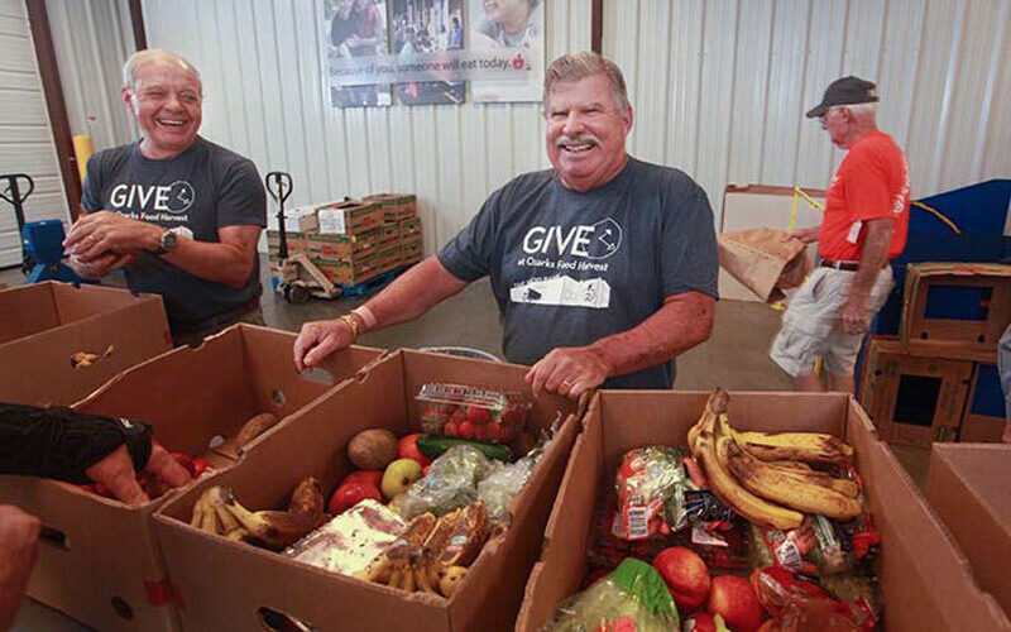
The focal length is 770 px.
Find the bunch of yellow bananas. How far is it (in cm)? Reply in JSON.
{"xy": [771, 470], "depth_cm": 104.1}
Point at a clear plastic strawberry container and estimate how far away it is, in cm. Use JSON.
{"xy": [472, 412], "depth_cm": 124.7}
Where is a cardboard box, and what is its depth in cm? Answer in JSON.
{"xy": [914, 395], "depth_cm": 265.8}
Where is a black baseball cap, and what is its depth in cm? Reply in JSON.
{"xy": [846, 95], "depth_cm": 250.0}
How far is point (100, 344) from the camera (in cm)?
152.1
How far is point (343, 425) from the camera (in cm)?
123.6
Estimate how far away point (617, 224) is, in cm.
151.2
